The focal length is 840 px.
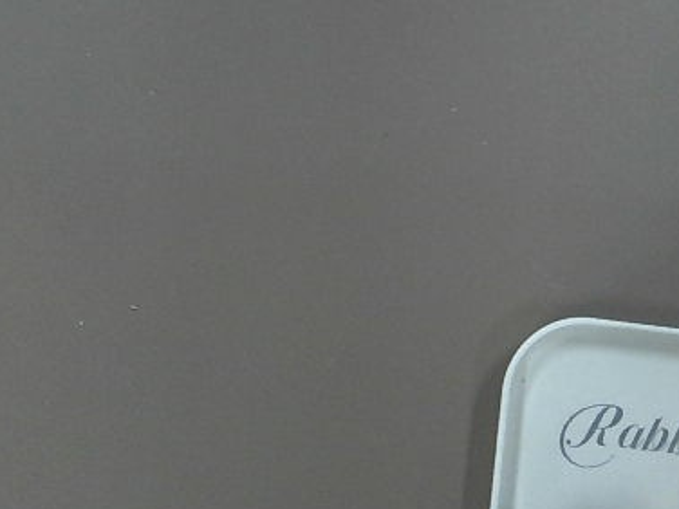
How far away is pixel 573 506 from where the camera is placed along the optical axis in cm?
34.8

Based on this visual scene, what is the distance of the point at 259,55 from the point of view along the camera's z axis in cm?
37.3

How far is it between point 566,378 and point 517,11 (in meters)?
0.166

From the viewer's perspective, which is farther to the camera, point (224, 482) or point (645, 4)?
point (645, 4)

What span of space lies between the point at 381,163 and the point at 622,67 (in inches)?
4.67

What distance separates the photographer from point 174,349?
35.8 centimetres

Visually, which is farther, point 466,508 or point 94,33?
point 94,33

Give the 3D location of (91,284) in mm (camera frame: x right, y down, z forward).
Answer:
(-103, 12, 362)

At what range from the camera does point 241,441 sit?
354 millimetres

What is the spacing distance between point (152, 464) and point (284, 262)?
0.323ft

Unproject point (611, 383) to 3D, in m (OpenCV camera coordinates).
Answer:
(0.117, 0.056, 0.354)

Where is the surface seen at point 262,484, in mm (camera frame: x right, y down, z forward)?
(-31, 95, 352)

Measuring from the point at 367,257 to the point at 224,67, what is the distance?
0.340ft

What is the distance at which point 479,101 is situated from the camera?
0.370m

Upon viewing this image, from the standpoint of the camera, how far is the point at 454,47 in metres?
0.373

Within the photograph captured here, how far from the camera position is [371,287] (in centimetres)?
36.1

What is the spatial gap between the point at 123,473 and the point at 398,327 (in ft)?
0.416

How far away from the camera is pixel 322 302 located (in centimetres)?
36.0

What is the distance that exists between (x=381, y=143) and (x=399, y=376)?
0.102m

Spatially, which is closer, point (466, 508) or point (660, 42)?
point (466, 508)

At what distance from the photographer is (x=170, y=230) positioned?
0.364m
